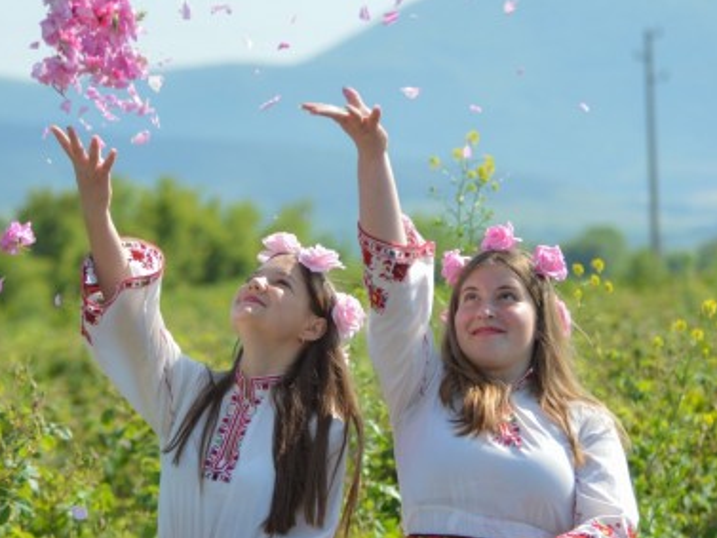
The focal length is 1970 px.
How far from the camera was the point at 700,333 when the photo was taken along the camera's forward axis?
5.13 metres

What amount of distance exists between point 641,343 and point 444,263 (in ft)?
12.9

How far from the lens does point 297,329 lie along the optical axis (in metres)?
3.81

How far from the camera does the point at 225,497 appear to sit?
143 inches

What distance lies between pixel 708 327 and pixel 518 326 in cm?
196

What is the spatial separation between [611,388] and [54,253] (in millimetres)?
38898

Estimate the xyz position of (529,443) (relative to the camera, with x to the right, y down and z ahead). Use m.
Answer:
(0.31, 0.32, 3.64)

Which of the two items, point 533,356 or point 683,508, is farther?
point 683,508

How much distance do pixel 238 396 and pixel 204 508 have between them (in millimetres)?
236

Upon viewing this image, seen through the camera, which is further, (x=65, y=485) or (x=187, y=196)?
(x=187, y=196)

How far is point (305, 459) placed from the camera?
3639 millimetres

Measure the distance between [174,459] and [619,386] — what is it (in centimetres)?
208

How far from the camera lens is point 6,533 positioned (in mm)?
4534

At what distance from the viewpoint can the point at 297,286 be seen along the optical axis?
3829mm

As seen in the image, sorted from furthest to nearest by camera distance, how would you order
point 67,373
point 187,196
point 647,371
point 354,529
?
1. point 187,196
2. point 67,373
3. point 647,371
4. point 354,529

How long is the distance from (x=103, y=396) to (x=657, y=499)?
3.69 metres

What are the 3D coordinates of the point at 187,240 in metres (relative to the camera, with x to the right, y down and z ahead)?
(-3.86, -0.64, 44.48)

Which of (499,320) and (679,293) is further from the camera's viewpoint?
(679,293)

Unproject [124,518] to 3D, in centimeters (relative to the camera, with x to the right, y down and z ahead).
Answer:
(-66, 71, 560)

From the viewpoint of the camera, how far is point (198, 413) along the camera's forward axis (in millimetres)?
3759

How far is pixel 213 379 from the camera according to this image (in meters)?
3.85

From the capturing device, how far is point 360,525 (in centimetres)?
485

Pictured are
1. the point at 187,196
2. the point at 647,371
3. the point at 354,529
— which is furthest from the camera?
the point at 187,196
